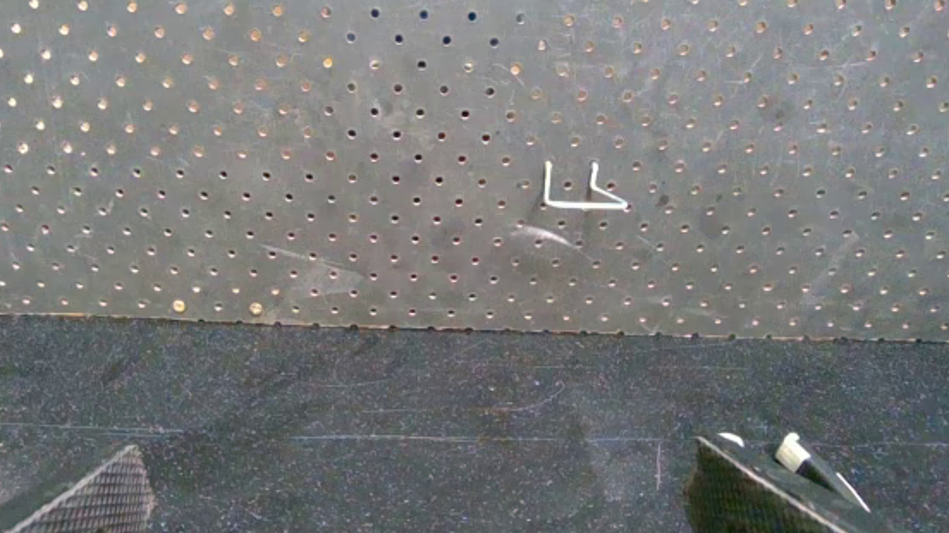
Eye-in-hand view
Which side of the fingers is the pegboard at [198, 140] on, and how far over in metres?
left: 0.137
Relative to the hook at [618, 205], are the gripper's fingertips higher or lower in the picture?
lower
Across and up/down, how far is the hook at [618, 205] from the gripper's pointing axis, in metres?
right: 0.109, then down: 0.036
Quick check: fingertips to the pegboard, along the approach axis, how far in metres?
0.248
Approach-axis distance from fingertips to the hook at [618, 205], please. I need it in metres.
0.242
